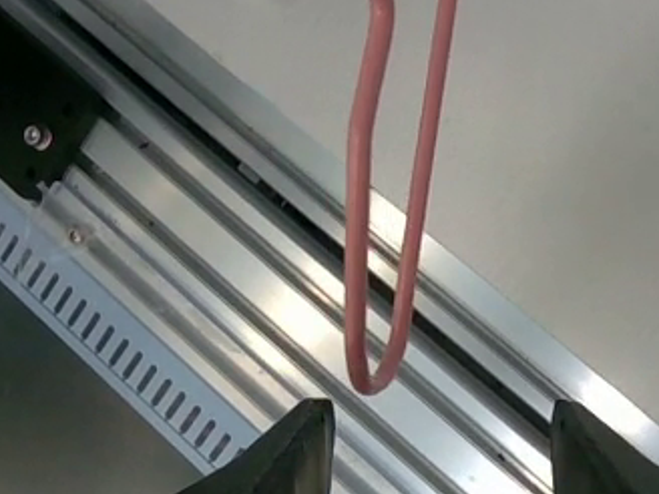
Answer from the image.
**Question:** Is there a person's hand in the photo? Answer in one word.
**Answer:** No

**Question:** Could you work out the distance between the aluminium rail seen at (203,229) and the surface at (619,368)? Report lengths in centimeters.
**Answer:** around 22 centimeters

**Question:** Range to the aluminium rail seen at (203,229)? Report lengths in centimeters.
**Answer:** around 41 centimeters

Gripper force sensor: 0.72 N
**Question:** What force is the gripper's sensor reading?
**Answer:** It reads 0.72 N.

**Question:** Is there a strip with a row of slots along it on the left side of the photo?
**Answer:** Yes, a pale strip with a row of slots runs along the lower left.

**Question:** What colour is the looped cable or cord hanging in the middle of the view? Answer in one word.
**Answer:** Pink

